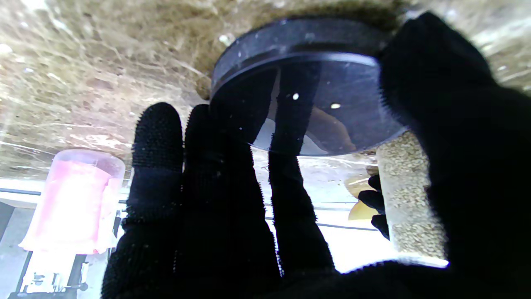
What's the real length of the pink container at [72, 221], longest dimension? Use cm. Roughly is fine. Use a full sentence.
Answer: Along its longest axis, the pink container at [72, 221] measures 8 cm.
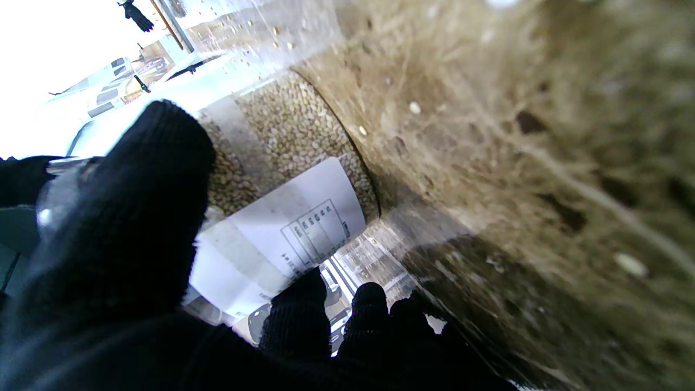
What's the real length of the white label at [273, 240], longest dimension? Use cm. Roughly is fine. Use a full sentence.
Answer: Along its longest axis, the white label at [273, 240] measures 6 cm.
